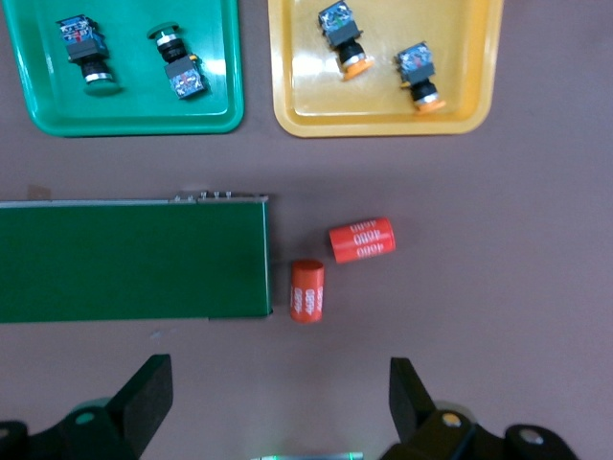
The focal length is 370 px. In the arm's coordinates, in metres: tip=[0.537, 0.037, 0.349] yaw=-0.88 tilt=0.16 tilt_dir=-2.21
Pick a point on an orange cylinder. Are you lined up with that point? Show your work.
Orange cylinder: at (307, 272)
Where the gripper would land: (288, 206)
Gap right in the picture ≈ 0.024 m
Gap up in the picture ≈ -0.082 m
Picture right, in the arm's axes = (cos(yaw), sin(yaw)) = (cos(-0.88), sin(-0.88)) = (0.637, -0.771)
Picture up, in the arm's axes = (-sin(yaw), cos(yaw)) = (0.771, 0.637)
Move = gap right · picture right + gap up · picture up = 0.024 · (0.637, -0.771) + (-0.082) · (0.771, 0.637) = (-0.048, -0.071) m
Goal = tip + move = (0.537, 0.037) + (-0.048, -0.071) = (0.489, -0.034) m
Length of the move = √((-0.048)² + (-0.071)²) = 0.086 m
Lined up (within 0.02 m)? 0.086 ≥ 0.02, so no
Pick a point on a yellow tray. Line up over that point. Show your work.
Yellow tray: at (318, 104)
Where the gripper would land: (288, 206)
Gap right in the picture ≈ 0.041 m
Gap up in the picture ≈ 0.131 m
Picture right, in the arm's axes = (cos(yaw), sin(yaw)) = (cos(-0.88), sin(-0.88)) = (0.637, -0.771)
Picture up, in the arm's axes = (-sin(yaw), cos(yaw)) = (0.771, 0.637)
Move = gap right · picture right + gap up · picture up = 0.041 · (0.637, -0.771) + 0.131 · (0.771, 0.637) = (0.127, 0.052) m
Goal = tip + move = (0.537, 0.037) + (0.127, 0.052) = (0.664, 0.089) m
Length of the move = √(0.127² + 0.052²) = 0.137 m
Lined up to begin with (within 0.02 m)? 0.137 ≥ 0.02, so no
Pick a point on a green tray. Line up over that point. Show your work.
Green tray: at (147, 107)
Where the gripper would land: (288, 206)
Gap right in the picture ≈ -0.173 m
Gap up in the picture ≈ 0.130 m
Picture right, in the arm's axes = (cos(yaw), sin(yaw)) = (cos(-0.88), sin(-0.88)) = (0.637, -0.771)
Picture up, in the arm's axes = (-sin(yaw), cos(yaw)) = (0.771, 0.637)
Move = gap right · picture right + gap up · picture up = -0.173 · (0.637, -0.771) + 0.130 · (0.771, 0.637) = (-0.010, 0.216) m
Goal = tip + move = (0.537, 0.037) + (-0.010, 0.216) = (0.527, 0.253) m
Length of the move = √((-0.010)² + 0.216²) = 0.216 m
Lined up to begin with (within 0.02 m)? 0.216 ≥ 0.02, so no
